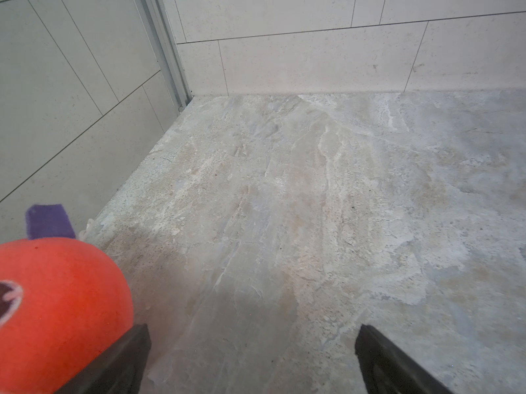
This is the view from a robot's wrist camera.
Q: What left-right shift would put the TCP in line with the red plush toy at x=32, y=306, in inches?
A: Roughly 3.6 in to the left for the red plush toy at x=32, y=306.
